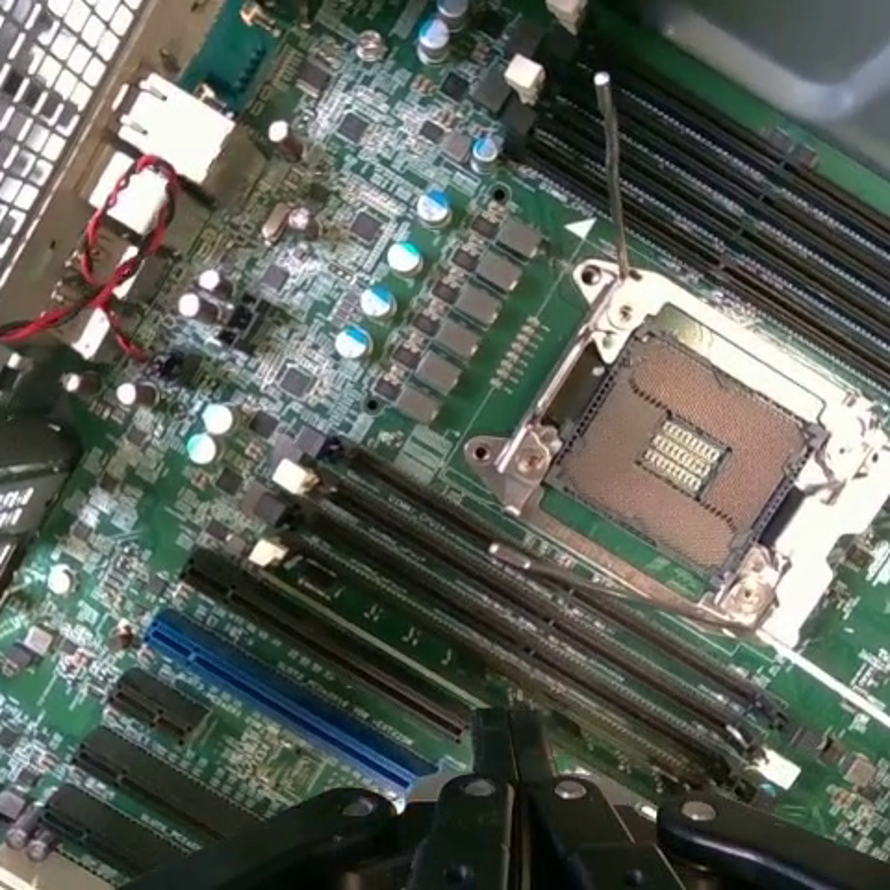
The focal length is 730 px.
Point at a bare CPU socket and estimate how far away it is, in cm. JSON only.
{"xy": [681, 455], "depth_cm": 20.1}
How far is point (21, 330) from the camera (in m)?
0.173
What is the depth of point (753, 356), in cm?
19.8
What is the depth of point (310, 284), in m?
0.200
